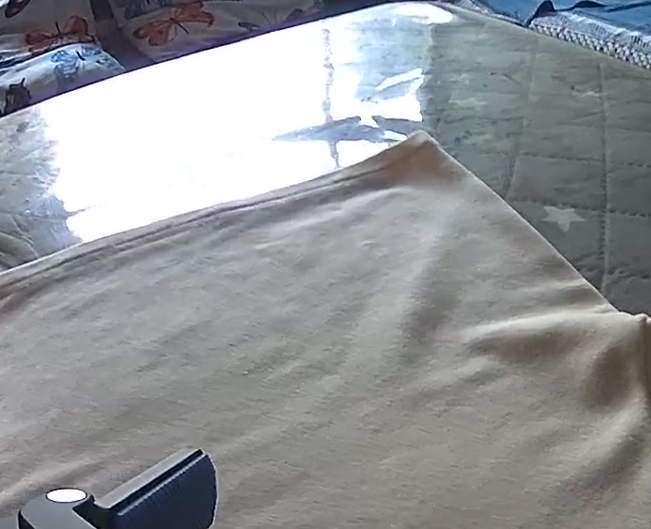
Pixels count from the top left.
**Question:** How far back from the lens is the surface at (430,251)? Round it.
**Answer:** 31 cm.

**Question:** distance from camera to the surface at (99,59)? Round it.
**Answer:** 172 cm.

**Question:** Judging from the image, how far is the surface at (99,59) from the surface at (277,310)? Round it.
**Answer:** 163 cm.

**Question:** I'm wondering how far the surface at (459,78) is from the surface at (14,382). Round it.
**Answer:** 39 cm.

**Question:** depth from camera for the surface at (277,310)
Round it.
**Answer:** 30 cm.

